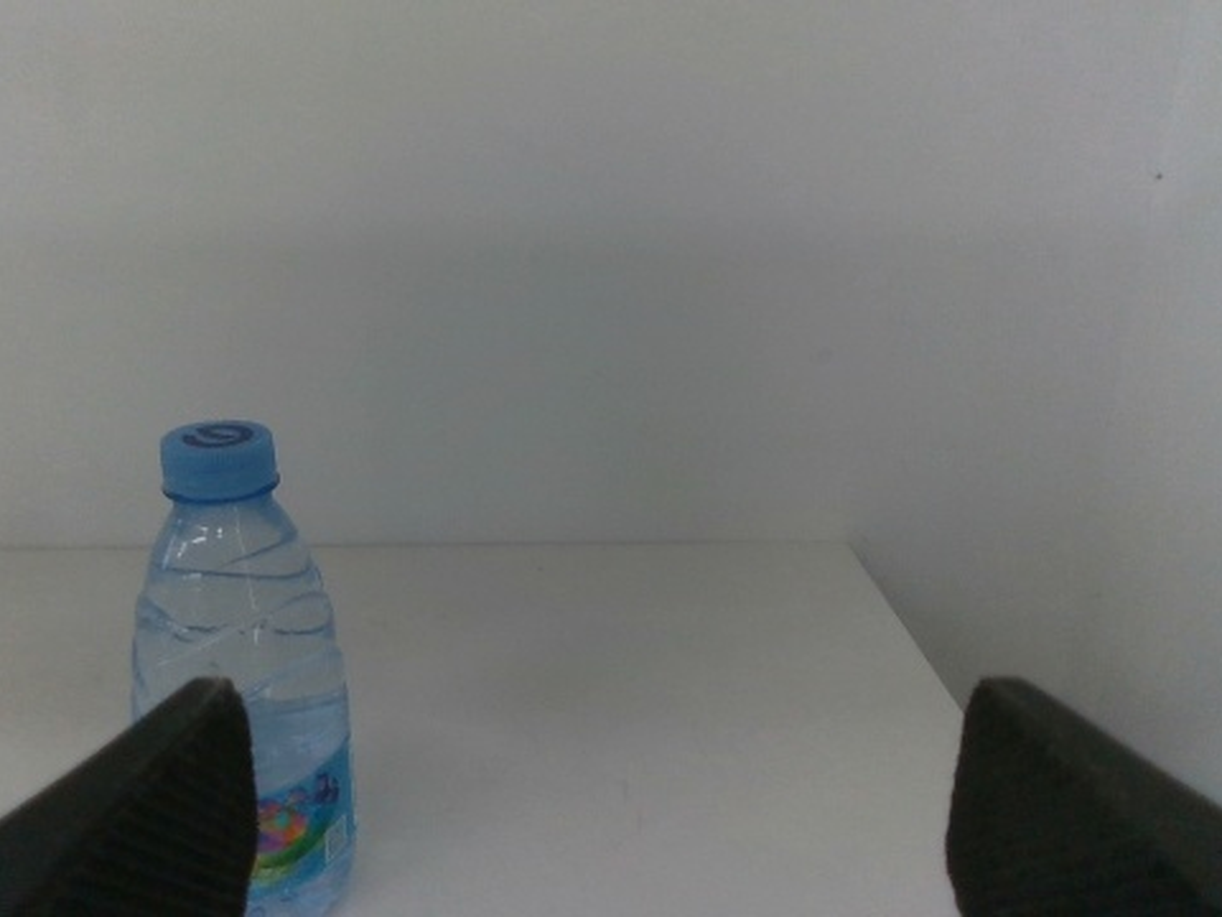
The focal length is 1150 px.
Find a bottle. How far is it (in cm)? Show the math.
Pixel: (235, 620)
Edges: (133, 676), (342, 664)
Span in pixels = √((342 − 133)² + (676 − 664)²) = 209 px
Actual span ≈ 6.0 cm
Distance from the camera = focal length × actual span ÷ span in pixels = 1150 × 6.0 ÷ 209 = 33.0 cm
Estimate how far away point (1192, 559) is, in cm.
56.4
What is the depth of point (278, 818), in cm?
34.2
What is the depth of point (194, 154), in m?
0.567
